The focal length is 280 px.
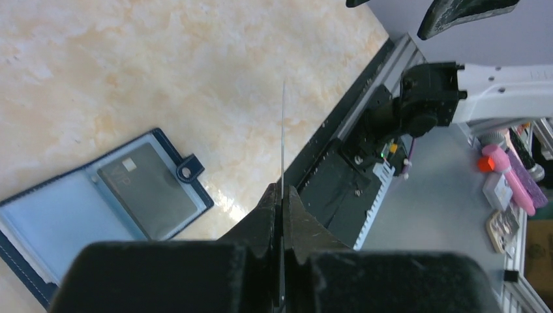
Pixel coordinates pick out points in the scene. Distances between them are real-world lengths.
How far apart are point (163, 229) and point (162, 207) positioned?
0.021m

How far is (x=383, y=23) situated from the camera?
0.654 metres

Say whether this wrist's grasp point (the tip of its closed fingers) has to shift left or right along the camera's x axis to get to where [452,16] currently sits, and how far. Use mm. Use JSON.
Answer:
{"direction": "right", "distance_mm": 81}

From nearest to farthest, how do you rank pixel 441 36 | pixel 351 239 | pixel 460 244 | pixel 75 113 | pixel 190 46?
pixel 75 113 → pixel 190 46 → pixel 351 239 → pixel 460 244 → pixel 441 36

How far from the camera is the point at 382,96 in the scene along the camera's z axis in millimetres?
528

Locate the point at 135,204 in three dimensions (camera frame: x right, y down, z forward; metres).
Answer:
(-0.136, 0.045, 0.261)

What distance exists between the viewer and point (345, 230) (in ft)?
1.315

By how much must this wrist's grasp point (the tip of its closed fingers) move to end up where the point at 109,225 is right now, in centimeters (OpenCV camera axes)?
(-14.8, 4.1, 9.2)

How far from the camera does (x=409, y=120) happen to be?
39.0cm

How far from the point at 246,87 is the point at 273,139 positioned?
0.254 feet

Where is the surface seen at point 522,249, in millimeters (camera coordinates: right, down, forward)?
(590, 228, 683)

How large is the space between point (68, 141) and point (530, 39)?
0.754 metres

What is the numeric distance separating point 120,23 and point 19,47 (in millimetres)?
94

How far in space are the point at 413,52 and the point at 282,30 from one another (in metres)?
0.376

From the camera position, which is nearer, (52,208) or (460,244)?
(52,208)

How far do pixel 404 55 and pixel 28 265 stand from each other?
27.38 inches

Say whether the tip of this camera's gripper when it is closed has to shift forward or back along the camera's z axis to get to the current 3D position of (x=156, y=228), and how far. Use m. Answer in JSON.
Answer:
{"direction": "forward", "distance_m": 0.116}

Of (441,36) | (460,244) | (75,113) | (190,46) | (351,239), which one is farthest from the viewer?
(441,36)

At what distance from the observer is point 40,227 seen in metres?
0.210

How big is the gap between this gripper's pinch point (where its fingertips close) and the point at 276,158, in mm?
226

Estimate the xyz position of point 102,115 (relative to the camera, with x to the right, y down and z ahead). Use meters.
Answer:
(-0.176, -0.041, 0.275)

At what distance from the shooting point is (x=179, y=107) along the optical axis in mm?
320

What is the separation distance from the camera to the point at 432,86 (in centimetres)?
36.9

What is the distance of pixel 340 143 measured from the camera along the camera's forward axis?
442 mm

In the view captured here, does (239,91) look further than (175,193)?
Yes

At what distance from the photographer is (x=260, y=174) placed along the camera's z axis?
355mm
